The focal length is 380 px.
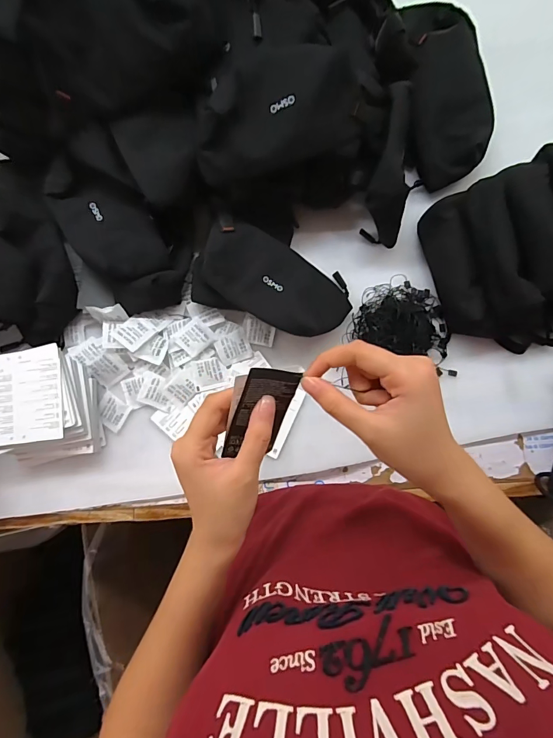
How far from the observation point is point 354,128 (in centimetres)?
41.8

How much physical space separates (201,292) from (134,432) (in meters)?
0.19

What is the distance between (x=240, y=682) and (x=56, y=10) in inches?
22.11

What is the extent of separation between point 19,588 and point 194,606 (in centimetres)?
98.8

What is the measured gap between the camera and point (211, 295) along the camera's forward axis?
1.468 feet

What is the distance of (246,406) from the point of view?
278 mm

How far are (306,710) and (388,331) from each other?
35.4cm

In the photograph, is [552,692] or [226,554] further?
[226,554]

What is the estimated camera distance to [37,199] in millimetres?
459

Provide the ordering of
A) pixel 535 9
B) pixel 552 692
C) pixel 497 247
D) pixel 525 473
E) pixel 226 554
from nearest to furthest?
pixel 552 692 → pixel 226 554 → pixel 497 247 → pixel 525 473 → pixel 535 9

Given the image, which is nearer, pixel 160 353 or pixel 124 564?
pixel 160 353

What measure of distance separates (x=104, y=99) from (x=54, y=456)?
40.7cm

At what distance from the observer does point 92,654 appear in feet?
1.96

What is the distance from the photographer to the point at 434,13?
1.618 ft

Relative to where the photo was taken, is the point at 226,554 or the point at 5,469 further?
the point at 5,469

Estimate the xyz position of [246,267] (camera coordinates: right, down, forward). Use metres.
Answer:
(-0.035, -0.118, 0.442)

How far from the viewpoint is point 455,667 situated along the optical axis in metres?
0.20

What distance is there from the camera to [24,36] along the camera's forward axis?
1.176 ft

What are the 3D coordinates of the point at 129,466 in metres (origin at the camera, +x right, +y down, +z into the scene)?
(-0.184, 0.123, 0.476)

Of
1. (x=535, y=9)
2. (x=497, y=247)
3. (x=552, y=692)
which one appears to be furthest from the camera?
(x=535, y=9)

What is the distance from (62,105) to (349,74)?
0.30 m

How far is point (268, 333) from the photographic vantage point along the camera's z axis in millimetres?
480

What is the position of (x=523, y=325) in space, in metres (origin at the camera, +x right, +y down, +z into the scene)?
(0.290, -0.051, 0.436)
